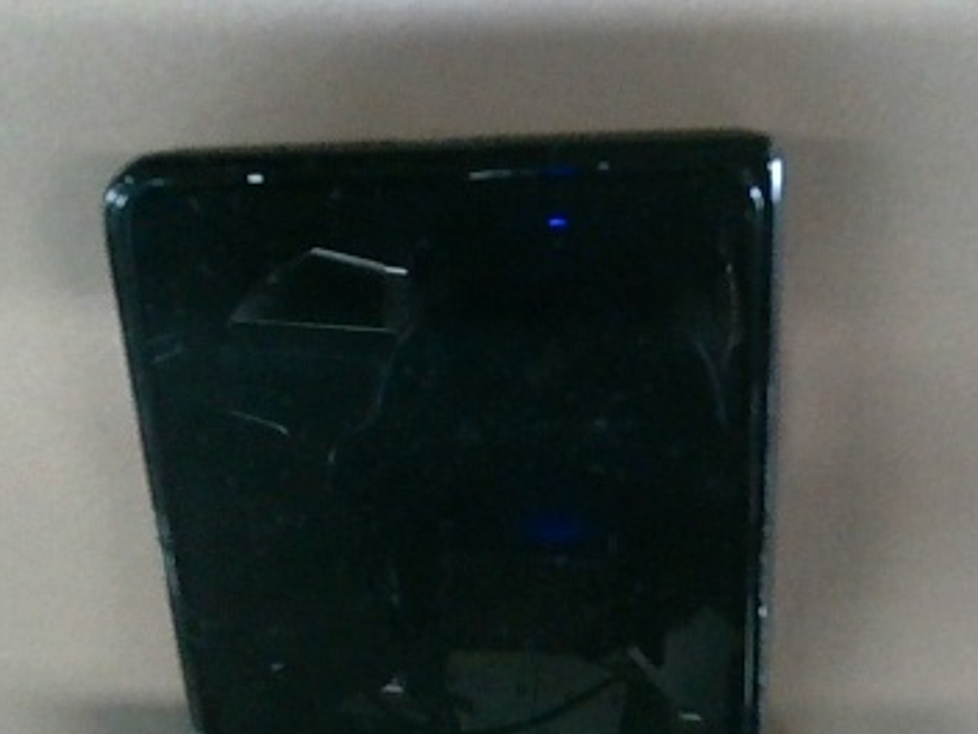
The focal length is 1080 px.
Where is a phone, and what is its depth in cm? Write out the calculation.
Pixel: (457, 382)
Edges: (173, 599), (762, 599)
Size in pixels = 762 − 173 = 589 px
Actual size ≈ 7.0 cm
Depth = focal length × actual size ÷ size in pixels = 1080 × 7.0 ÷ 589 = 12.8 cm
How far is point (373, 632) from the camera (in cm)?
13.0
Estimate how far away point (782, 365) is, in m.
0.126
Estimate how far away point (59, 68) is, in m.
0.115
